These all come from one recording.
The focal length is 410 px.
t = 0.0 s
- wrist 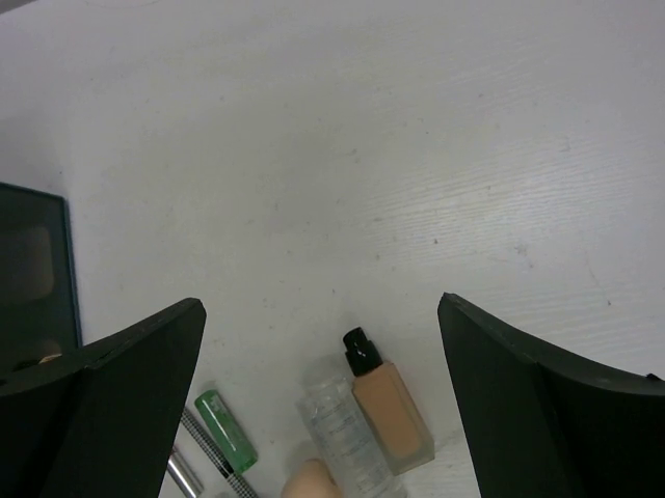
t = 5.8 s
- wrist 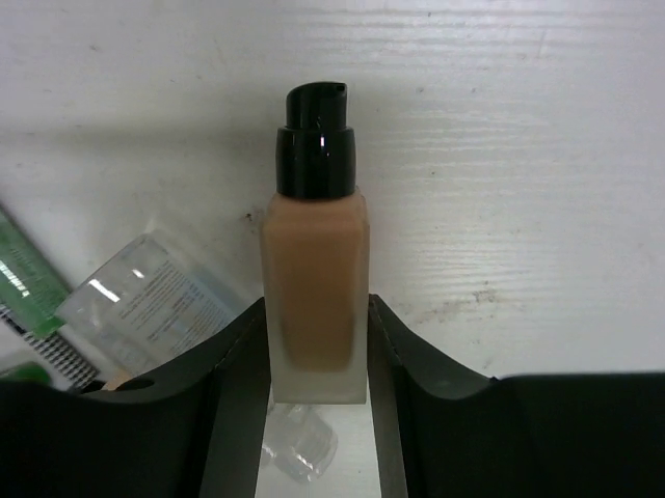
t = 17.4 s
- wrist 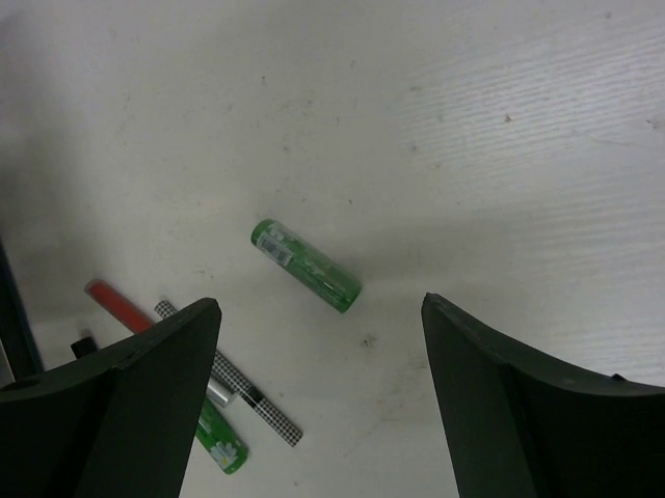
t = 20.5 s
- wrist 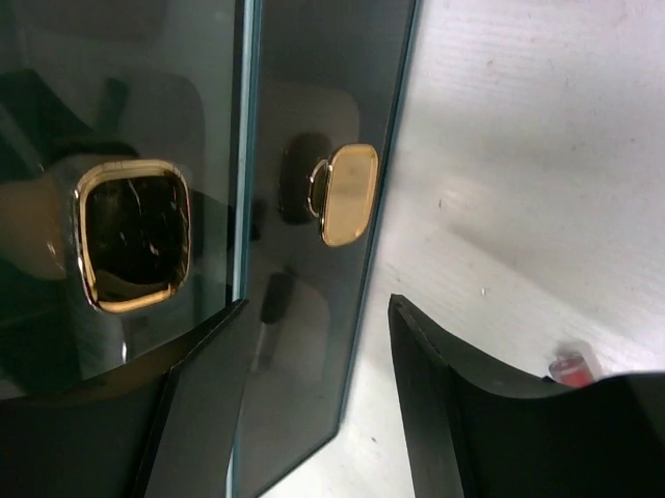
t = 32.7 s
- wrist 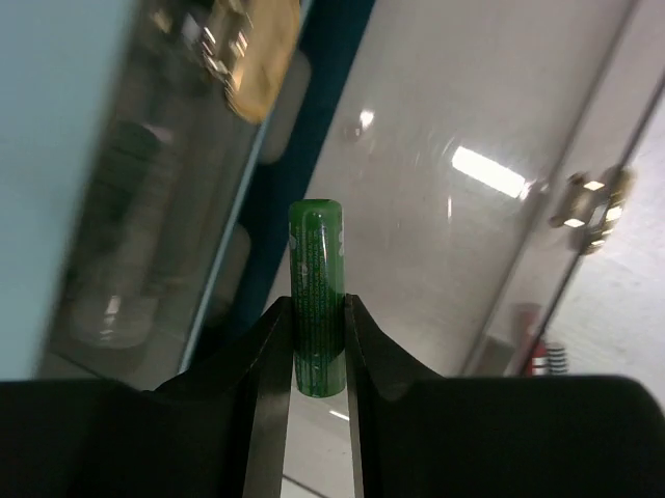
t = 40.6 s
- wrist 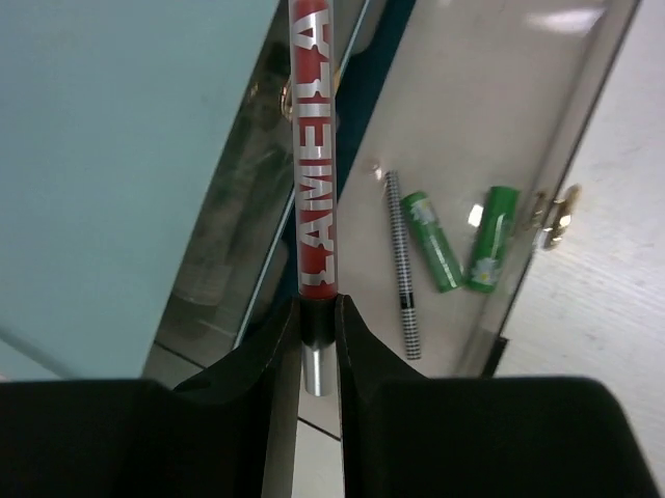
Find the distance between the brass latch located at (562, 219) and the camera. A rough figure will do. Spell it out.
Twenty-six centimetres
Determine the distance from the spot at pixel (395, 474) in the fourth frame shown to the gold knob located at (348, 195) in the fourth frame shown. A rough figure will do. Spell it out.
Seventeen centimetres
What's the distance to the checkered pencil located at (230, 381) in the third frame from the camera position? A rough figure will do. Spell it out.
Twenty-six centimetres
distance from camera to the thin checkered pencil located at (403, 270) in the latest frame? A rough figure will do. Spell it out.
Twenty-nine centimetres
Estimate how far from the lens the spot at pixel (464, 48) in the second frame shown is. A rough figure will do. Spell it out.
Thirteen centimetres
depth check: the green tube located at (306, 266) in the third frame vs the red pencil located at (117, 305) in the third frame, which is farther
The red pencil
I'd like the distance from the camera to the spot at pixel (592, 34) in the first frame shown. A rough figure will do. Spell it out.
Thirty centimetres
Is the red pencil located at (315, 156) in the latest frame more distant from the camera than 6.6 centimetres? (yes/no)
Yes
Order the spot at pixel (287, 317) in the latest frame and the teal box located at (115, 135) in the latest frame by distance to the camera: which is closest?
The spot at pixel (287, 317) in the latest frame
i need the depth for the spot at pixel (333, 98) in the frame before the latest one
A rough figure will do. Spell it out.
Twenty-three centimetres
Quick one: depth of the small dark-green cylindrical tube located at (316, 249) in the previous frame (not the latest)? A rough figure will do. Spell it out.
Thirteen centimetres
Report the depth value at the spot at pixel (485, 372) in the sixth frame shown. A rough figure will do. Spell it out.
Twenty-seven centimetres
